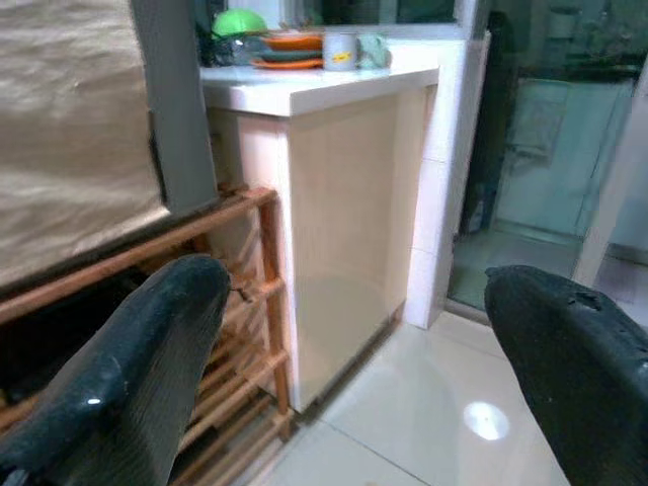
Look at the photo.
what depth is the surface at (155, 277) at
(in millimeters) Maybe 82 millimeters.
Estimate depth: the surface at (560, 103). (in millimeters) The camera is 998 millimeters from the surface at (560, 103).
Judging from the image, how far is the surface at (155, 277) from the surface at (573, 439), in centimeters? Close to 8.4 centimeters.
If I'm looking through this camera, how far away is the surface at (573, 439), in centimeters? That's 7.3 centimeters.
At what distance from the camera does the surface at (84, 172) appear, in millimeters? Around 461 millimeters.
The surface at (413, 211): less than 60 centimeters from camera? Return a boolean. False
